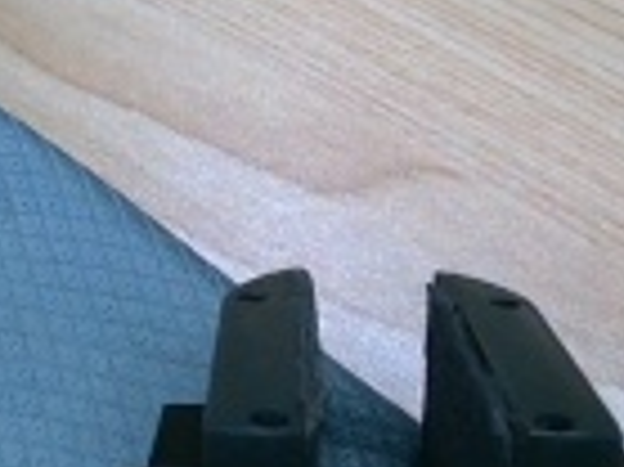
What is the distance between the camera and the spot at pixel (249, 127)? Give it in inches. A rough figure will do. Use a full sentence.
=> The camera is separated from the spot at pixel (249, 127) by 5 in.
Can you tell how far the spot at pixel (567, 339) is from the camera? Give it in inches. A rough figure will do. Use a full sentence.
=> The spot at pixel (567, 339) appears at a camera distance of 5 in.
What depth does the camera see the spot at pixel (460, 307) at? Give it in inches. A rough figure will do. Use a full sentence.
=> The range from the camera to the spot at pixel (460, 307) is 4 in.
At what distance from the camera does the spot at pixel (433, 428) appear? Give it in inches. A rough figure will do. Use a full sentence.
=> In this image, the depth of the spot at pixel (433, 428) is roughly 4 in.
